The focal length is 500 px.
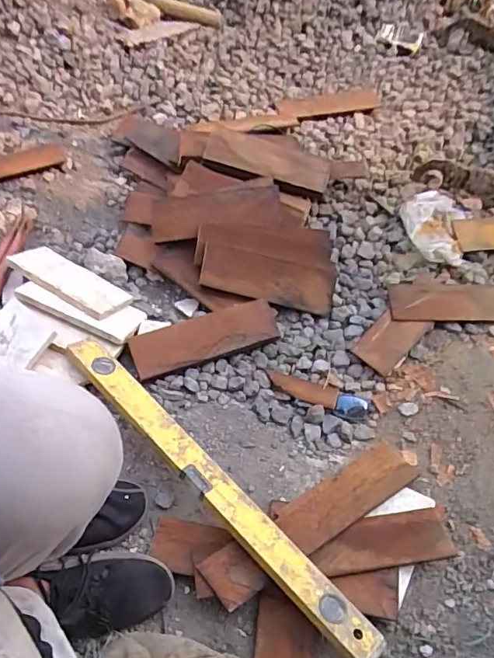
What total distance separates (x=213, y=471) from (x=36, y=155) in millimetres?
908

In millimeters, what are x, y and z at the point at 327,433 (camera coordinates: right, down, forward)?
(132, 174, 804)

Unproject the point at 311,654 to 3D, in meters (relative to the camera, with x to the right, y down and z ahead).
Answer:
(0.082, 0.409, 0.567)

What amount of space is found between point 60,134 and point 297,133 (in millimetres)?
555

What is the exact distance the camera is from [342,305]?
3.133ft

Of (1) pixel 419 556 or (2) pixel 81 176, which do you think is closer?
(1) pixel 419 556

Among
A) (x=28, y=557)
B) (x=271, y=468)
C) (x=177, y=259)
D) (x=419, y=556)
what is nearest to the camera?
(x=28, y=557)

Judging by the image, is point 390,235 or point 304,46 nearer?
point 390,235

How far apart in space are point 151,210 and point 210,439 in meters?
0.49

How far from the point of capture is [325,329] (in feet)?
3.05

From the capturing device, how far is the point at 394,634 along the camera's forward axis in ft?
1.98

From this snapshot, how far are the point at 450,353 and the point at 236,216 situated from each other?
0.46 m

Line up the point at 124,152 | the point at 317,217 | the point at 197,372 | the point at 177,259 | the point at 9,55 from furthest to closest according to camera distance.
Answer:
1. the point at 9,55
2. the point at 124,152
3. the point at 317,217
4. the point at 177,259
5. the point at 197,372

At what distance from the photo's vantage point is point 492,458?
79.6 cm

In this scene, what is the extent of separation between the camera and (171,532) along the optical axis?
673 millimetres

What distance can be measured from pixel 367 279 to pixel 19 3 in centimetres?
114.6

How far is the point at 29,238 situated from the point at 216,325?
43.8cm

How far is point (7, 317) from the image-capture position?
79.5 centimetres

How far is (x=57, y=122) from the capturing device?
1.28 m

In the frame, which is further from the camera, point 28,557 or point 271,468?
point 271,468

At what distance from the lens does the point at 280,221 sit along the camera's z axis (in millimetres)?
975

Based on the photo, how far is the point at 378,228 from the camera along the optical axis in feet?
3.47

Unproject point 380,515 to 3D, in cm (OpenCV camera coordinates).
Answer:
(19.2, 27.1, 68.8)
